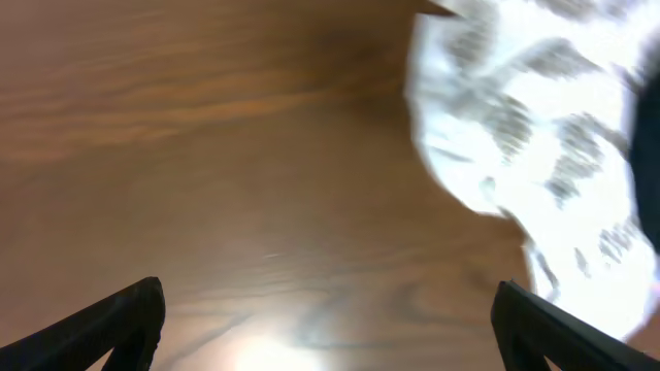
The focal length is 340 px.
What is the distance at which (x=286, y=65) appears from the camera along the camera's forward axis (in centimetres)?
32.6

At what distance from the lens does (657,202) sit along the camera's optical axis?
0.943 ft

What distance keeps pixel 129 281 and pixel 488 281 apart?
0.335 m

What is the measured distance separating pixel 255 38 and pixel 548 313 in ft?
1.081

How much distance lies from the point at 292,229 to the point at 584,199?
0.823ft

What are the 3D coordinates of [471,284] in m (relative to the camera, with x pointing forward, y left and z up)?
(0.309, -0.134, -0.093)

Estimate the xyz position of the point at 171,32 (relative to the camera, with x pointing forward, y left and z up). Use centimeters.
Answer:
(32.9, 15.4, 15.0)

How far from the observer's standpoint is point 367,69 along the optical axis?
1.065ft

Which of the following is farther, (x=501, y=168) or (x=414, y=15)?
(x=414, y=15)

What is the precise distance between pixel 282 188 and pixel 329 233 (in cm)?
6.2

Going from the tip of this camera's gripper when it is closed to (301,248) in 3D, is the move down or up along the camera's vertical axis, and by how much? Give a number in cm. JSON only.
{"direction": "down", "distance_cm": 2.6}

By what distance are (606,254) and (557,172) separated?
89mm

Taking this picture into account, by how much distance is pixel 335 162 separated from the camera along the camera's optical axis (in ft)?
1.044

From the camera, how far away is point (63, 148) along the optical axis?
321 millimetres

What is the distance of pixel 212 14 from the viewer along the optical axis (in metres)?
0.330

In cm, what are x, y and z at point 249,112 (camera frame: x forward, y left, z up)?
(32.2, 7.5, 6.9)

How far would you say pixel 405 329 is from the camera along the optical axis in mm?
306

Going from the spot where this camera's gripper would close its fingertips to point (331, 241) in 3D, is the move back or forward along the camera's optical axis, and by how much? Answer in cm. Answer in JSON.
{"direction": "forward", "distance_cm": 21.8}

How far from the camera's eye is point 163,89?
0.324 metres

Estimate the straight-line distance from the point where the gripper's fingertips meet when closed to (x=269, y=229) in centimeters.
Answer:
22.6

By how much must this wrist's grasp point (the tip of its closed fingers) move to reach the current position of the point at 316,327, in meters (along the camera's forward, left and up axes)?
(0.212, 0.010, -0.097)

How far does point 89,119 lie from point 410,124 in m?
0.312

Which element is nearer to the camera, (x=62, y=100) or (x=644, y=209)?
(x=644, y=209)

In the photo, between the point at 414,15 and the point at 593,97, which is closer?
the point at 593,97

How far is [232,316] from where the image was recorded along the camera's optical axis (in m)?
0.308
